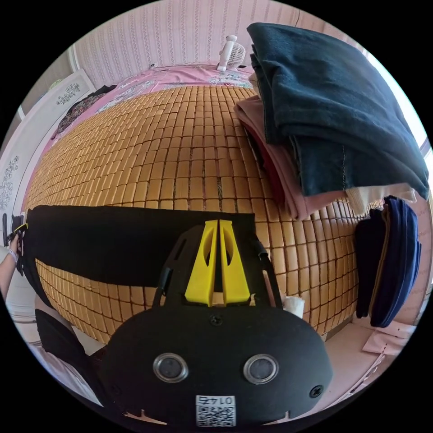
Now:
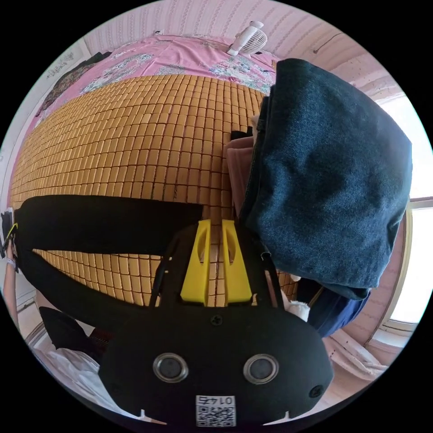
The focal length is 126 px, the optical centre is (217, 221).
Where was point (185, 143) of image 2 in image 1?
[196, 121]
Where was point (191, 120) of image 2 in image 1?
[199, 108]
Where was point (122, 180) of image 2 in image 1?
[136, 153]
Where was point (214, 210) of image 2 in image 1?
[236, 164]
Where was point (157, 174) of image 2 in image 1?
[171, 143]
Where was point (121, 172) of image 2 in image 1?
[135, 148]
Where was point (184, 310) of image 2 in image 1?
on the gripper
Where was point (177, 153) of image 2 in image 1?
[190, 127]
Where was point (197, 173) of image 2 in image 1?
[211, 138]
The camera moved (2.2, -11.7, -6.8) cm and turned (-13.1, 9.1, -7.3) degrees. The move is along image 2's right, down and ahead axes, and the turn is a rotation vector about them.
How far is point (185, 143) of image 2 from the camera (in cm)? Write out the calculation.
Same point in image 1: (196, 121)
Lens distortion: too large to triangulate
Estimated depth: about 23.9 cm
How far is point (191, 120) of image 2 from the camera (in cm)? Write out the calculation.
Same point in image 1: (199, 108)
Lens distortion: too large to triangulate
Estimated depth: about 24.4 cm
